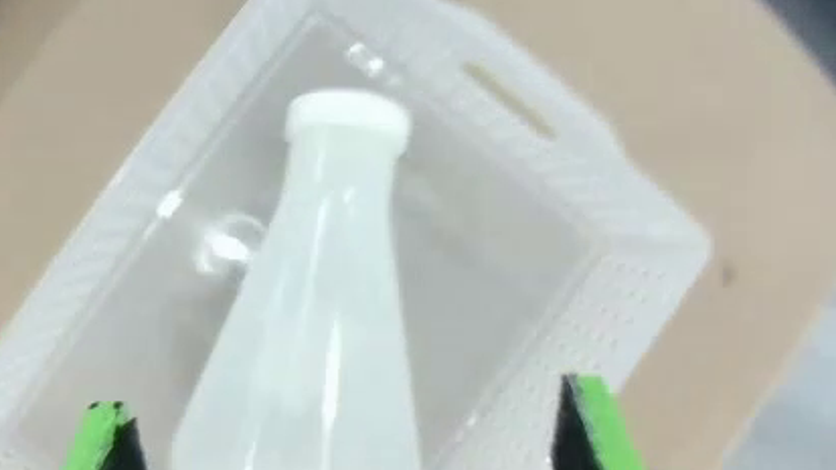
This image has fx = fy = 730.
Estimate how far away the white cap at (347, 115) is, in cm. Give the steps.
Actual span ≈ 4.9 cm
Opposite edges: (289, 111), (410, 120)
Span in pixels = sqrt((410 - 289)^2 + (120 - 111)^2) = 121 px
Distance from the camera = focal length * actual span / span in pixels = 730 * 4.9 / 121 = 29.6 cm
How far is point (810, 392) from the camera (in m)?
1.101
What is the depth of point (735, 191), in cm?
36.2
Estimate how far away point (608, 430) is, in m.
0.116
